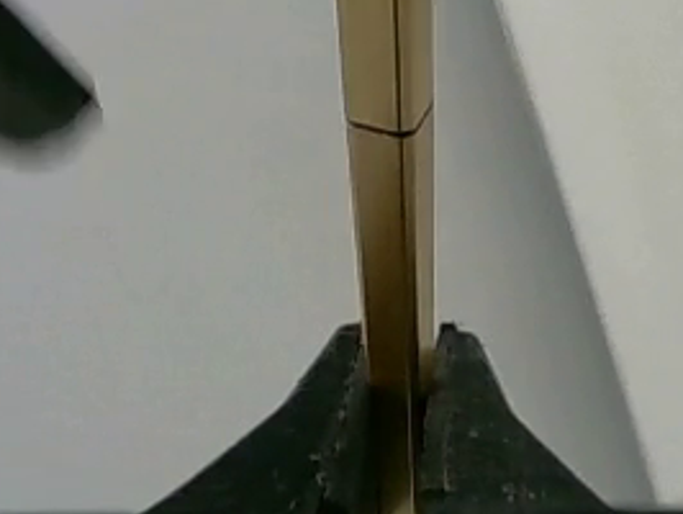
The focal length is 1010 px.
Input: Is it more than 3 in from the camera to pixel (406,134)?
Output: yes
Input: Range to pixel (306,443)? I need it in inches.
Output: 3.9 in
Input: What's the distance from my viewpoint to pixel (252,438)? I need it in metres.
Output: 0.102 m
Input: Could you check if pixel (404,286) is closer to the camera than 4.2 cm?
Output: no
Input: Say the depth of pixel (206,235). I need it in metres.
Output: 0.629 m
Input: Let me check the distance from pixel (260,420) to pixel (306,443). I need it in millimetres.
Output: 542 mm
